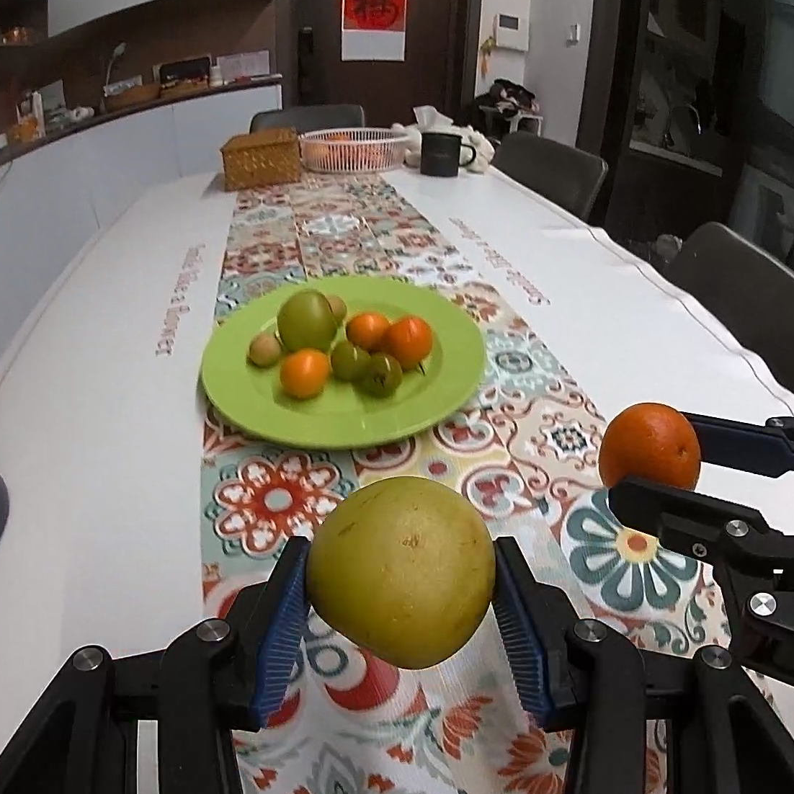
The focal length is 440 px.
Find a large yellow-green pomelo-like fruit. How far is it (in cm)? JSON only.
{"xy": [401, 571], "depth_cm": 8.9}
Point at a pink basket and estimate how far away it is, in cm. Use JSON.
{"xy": [354, 148], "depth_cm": 77.1}
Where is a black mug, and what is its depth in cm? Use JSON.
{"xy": [442, 154], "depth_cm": 78.4}
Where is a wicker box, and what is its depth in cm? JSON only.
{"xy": [261, 158], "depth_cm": 71.7}
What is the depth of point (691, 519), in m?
0.111
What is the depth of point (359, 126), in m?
1.113
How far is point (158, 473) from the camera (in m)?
0.265
